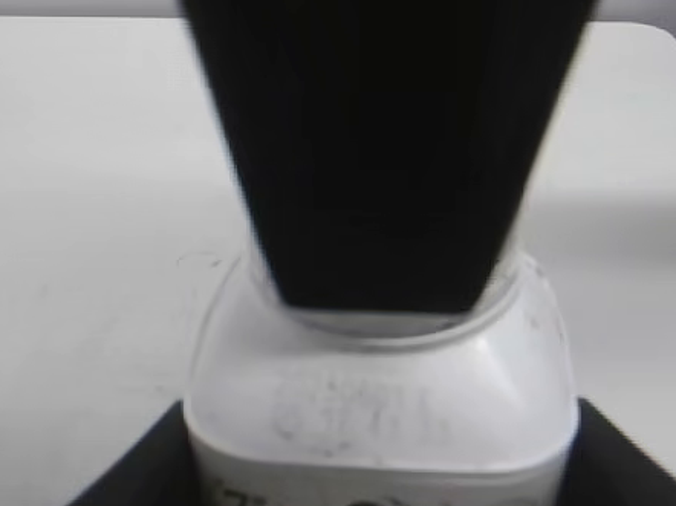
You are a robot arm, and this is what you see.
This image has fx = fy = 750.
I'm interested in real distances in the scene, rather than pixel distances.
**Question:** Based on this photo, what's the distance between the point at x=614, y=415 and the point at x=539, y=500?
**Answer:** 14.2 centimetres

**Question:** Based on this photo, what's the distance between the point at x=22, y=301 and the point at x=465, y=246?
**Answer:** 24.0 centimetres

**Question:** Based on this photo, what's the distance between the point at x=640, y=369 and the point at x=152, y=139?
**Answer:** 26.8 centimetres

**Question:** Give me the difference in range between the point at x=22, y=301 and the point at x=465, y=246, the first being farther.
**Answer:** 19.9 centimetres

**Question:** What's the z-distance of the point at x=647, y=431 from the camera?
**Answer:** 22.5 centimetres

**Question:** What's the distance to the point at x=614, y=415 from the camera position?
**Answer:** 23.1 centimetres

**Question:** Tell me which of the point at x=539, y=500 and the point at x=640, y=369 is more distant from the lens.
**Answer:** the point at x=640, y=369

